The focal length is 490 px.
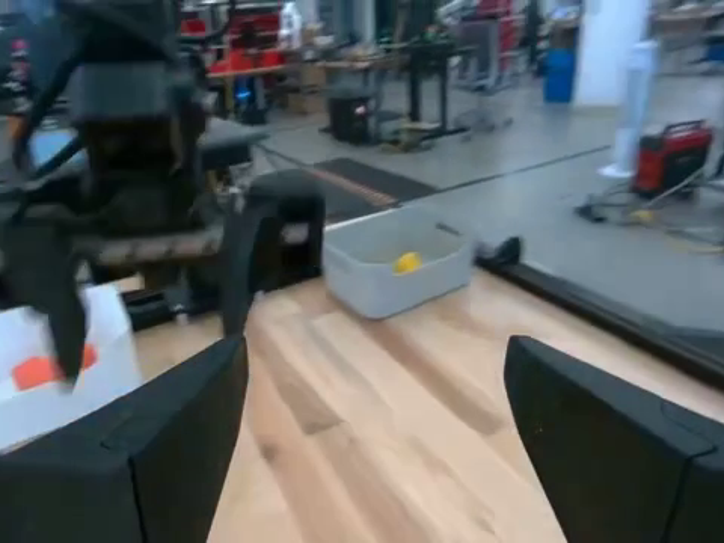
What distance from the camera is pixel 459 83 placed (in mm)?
5205

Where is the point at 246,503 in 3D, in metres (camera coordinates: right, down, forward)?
(-0.093, 0.186, 0.387)

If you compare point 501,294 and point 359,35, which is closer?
point 501,294

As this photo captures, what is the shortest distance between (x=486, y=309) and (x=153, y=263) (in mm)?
464

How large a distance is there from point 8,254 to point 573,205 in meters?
3.47

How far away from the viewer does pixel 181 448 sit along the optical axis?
72 millimetres

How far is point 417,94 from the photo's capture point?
4.92 meters

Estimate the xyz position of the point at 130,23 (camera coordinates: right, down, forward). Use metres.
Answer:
(-0.119, -0.128, 0.244)

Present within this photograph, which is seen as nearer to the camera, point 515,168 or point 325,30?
point 515,168

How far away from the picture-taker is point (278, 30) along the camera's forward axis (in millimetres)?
4661

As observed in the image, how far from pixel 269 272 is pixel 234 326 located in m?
0.05

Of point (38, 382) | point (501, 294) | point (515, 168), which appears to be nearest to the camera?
point (38, 382)

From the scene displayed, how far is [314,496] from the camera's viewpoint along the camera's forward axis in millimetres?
391

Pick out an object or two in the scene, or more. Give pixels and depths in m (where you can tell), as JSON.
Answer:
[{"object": "orange block", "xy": [35, 370], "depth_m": 0.504}, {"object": "grey tray", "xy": [394, 272]}]

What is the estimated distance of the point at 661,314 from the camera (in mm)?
2101

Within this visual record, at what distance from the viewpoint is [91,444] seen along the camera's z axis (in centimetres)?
5.9

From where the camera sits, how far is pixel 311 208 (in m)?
0.26

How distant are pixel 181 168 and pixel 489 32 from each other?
208.97 inches
